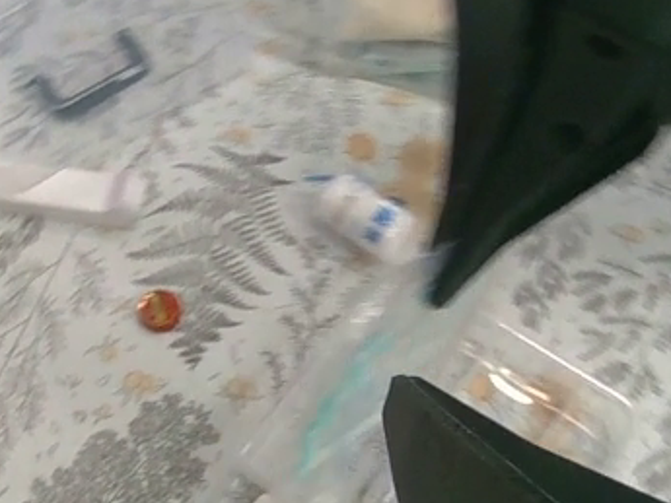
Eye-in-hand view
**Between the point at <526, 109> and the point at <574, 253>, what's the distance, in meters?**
About 0.329 m, straight-line.

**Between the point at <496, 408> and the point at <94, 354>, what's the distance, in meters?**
About 0.230 m, straight-line.

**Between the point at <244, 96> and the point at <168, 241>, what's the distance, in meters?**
About 0.124 m, straight-line.

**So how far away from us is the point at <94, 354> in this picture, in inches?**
Looks like 18.9 in.

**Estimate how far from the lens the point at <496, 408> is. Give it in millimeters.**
The depth is 474 mm.

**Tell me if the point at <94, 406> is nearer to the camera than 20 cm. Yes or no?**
no

